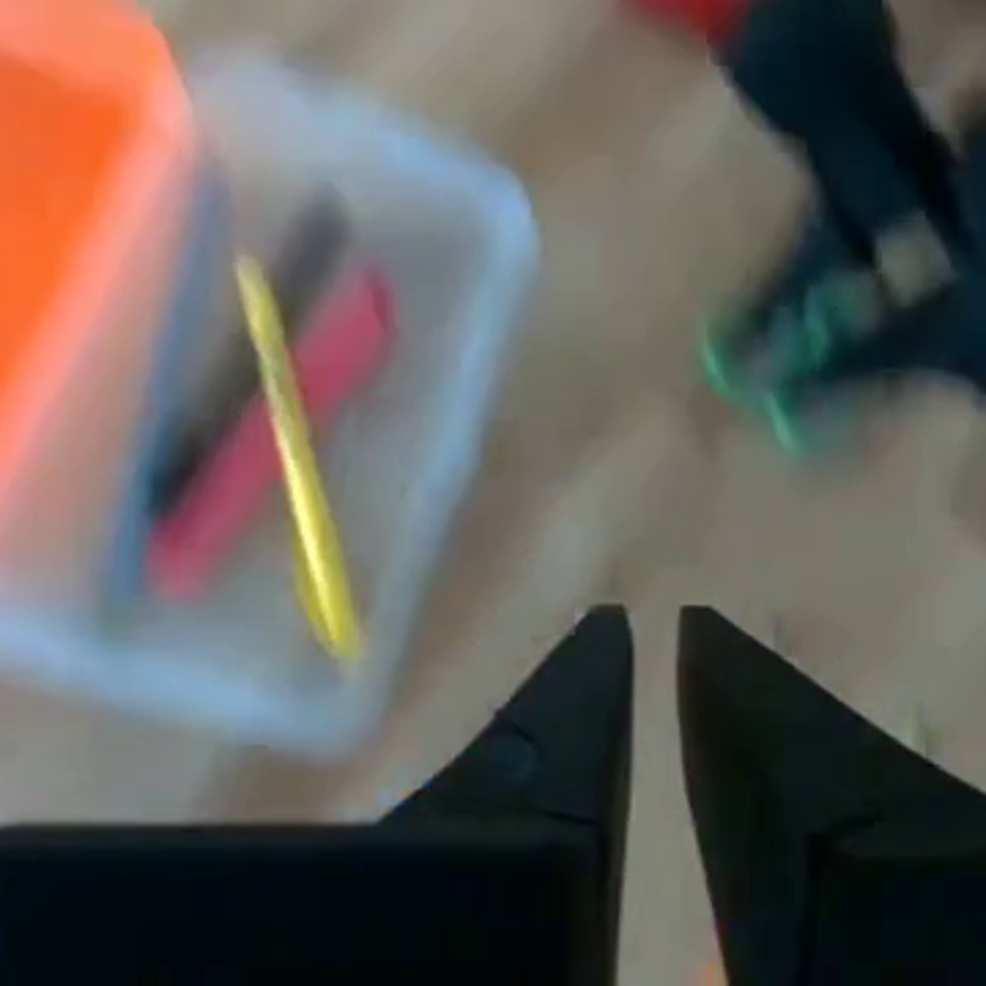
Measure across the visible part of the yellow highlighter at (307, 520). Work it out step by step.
True size ~ 15.9 cm
Endpoints: (243, 255), (342, 665)
Apparent size = sqrt((342 - 243)**2 + (665 - 255)**2) = 422 px
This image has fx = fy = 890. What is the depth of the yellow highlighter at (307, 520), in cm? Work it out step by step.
Depth = focal length * true size / apparent size = 890 * 15.9 / 422 = 33.5 cm
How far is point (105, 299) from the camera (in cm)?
31.8
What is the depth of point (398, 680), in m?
0.33
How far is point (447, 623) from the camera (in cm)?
33.4
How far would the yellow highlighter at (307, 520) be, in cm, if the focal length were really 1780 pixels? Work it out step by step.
Depth = focal length * true size / apparent size = 1780 * 15.9 / 422 = 67.1 cm
